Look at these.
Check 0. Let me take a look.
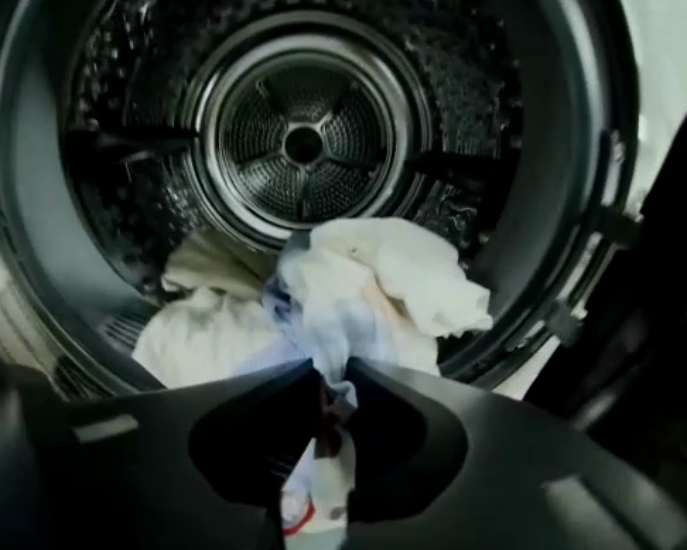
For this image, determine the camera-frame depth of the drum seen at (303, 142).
43.3 centimetres
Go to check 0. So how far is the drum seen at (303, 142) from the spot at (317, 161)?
5.7 centimetres
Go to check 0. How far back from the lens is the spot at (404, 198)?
47.7 centimetres
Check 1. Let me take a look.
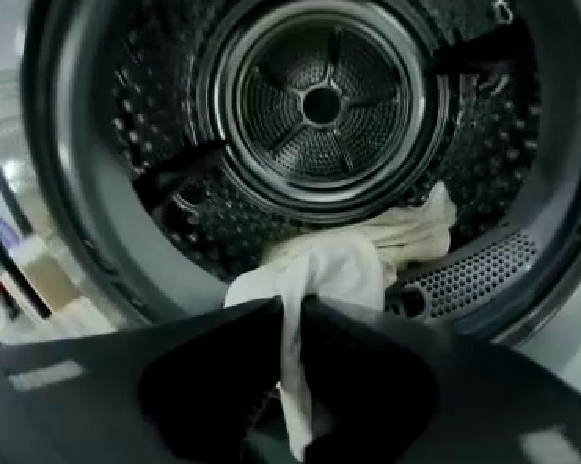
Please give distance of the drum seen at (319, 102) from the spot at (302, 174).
18.3 centimetres
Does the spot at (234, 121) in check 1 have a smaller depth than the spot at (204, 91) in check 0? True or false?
false
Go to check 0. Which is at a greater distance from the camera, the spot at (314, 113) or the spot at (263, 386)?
the spot at (314, 113)
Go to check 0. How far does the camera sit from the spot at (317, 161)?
45.7 centimetres
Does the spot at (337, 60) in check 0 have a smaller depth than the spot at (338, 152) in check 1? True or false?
true
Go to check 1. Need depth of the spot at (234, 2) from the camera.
35.1 centimetres
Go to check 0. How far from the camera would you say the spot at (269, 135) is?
41.5 centimetres
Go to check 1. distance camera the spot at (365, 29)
38.5 centimetres
